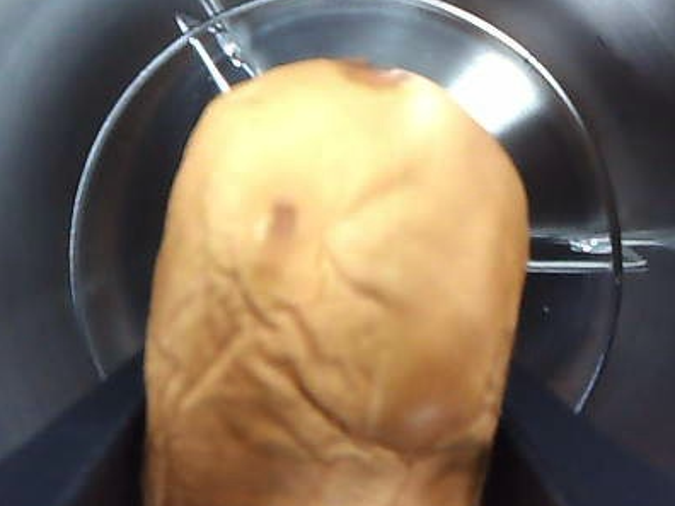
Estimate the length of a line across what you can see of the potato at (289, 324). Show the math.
Actual span ≈ 4.3 cm
Endpoints: (150, 309), (511, 350)
Span in pixels = √((511 − 150)² + (350 − 309)²) = 363 px
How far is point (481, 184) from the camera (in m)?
0.09
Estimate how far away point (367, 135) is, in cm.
8.5
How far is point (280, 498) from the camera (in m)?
0.08
